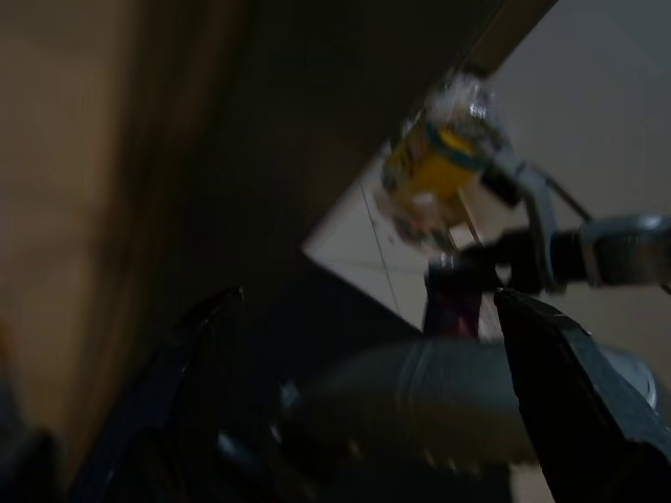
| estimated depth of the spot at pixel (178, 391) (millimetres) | 70 |
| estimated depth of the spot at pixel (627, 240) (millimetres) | 312 |
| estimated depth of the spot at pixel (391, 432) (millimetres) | 361 |
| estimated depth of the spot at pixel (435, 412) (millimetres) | 331 |
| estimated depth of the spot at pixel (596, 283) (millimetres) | 331 |
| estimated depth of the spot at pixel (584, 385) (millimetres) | 73 |
